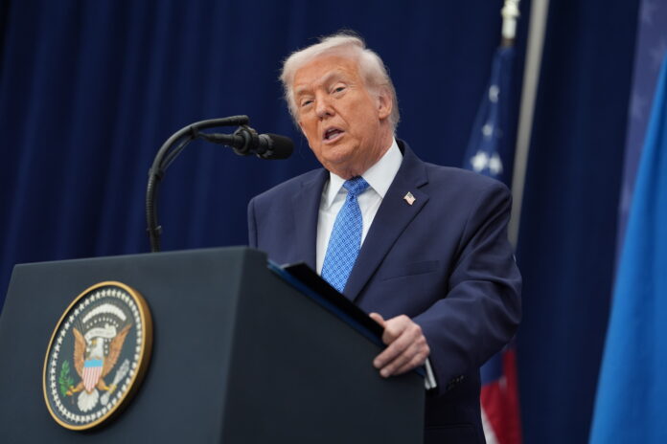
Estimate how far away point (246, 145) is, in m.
5.145
